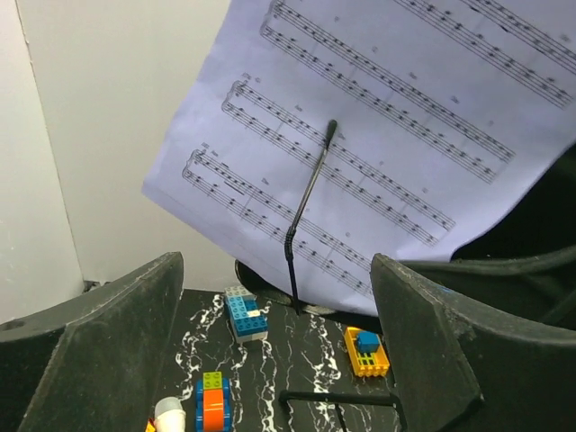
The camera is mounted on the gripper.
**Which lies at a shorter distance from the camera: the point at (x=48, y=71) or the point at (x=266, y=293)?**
The point at (x=266, y=293)

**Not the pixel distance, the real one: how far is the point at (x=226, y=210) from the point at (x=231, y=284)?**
Approx. 0.631m

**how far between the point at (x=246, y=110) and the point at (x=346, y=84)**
Approx. 0.064m

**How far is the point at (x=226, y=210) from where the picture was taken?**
Approx. 0.251m

